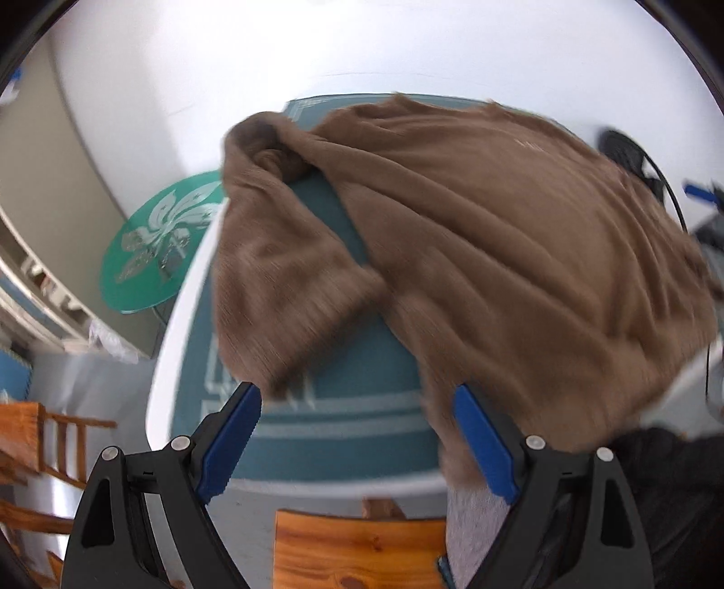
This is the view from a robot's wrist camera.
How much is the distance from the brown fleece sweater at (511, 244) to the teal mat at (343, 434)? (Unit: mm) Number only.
175

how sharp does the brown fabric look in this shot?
a bit blurry

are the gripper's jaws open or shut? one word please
open

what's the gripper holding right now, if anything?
nothing

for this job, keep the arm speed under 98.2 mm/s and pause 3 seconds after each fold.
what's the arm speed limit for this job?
the arm speed should stay under 98.2 mm/s.

